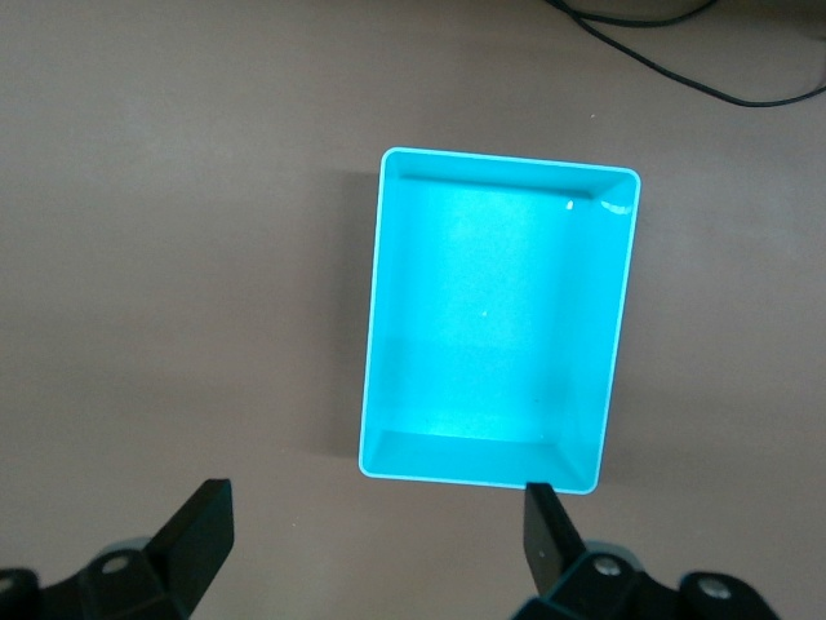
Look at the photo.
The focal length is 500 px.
would 67 cm of forward travel leave the gripper short of the turquoise bin @ (503, 257)
Format: JSON
=> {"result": false}
the move, not forward, that aims the claw at the turquoise bin @ (503, 257) (centimeters)? Format: JSON Count right and down as positive.
=> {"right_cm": 11, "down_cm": -7}
